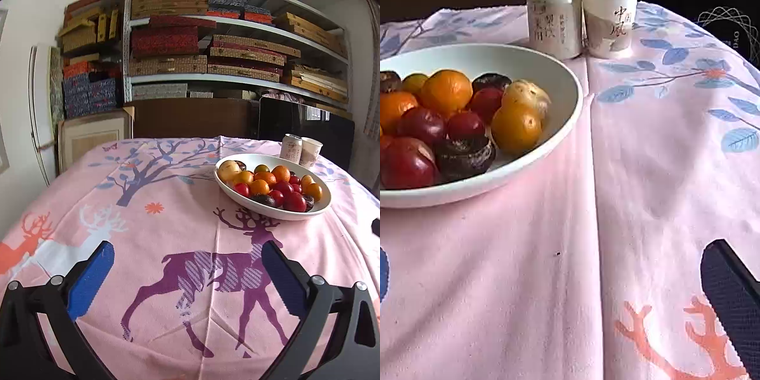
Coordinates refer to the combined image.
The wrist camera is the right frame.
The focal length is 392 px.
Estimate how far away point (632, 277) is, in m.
0.201
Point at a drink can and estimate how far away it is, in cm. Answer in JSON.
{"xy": [555, 18], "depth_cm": 42.9}
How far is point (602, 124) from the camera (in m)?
0.335
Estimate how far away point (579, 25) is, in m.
0.447
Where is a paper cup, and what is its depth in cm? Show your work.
Position in the image: (610, 17)
Edges: (583, 18), (634, 18)
Size in pixels = 634 - 583 = 51 px
Actual size ≈ 6.0 cm
Depth = focal length · actual size / size in pixels = 392 · 6.0 / 51 = 46.1 cm
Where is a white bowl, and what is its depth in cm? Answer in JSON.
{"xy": [556, 84], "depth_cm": 35.8}
